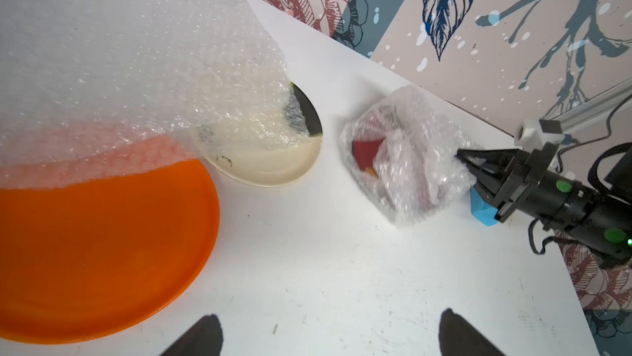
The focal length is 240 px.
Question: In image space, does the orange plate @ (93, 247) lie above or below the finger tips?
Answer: Above

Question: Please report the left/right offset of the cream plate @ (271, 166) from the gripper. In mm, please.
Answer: left by 65

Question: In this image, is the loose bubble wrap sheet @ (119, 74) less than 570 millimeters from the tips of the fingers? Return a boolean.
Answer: True

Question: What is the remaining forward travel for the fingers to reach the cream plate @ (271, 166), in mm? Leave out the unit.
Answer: 188

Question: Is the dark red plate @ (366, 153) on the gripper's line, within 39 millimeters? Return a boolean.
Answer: False

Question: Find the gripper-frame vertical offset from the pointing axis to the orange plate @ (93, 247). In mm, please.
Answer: down by 24

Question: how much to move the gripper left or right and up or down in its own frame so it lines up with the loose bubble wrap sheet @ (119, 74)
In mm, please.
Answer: left by 169 / up by 80

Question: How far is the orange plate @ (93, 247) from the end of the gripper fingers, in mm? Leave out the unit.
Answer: 188

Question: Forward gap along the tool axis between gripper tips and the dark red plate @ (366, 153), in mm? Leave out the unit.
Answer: 262

